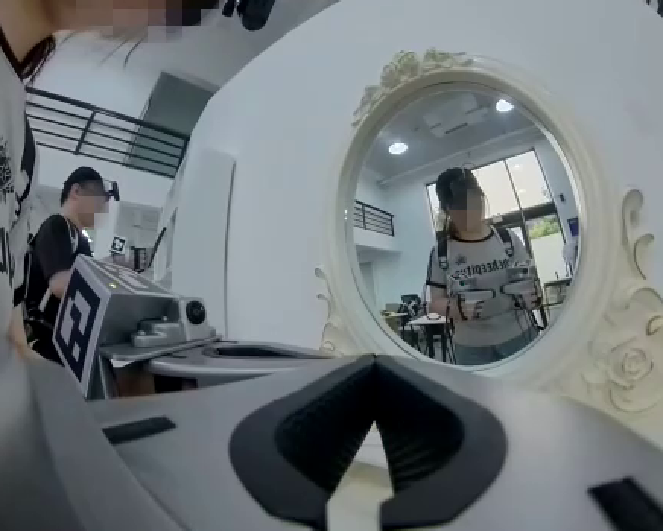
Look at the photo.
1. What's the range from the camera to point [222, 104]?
About 180.2 centimeters
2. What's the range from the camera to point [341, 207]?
About 51.6 centimeters
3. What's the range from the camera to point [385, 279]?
About 48.6 centimeters
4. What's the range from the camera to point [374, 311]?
About 47.2 centimeters
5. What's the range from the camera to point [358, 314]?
About 45.8 centimeters
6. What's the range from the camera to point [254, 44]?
About 310.7 centimeters
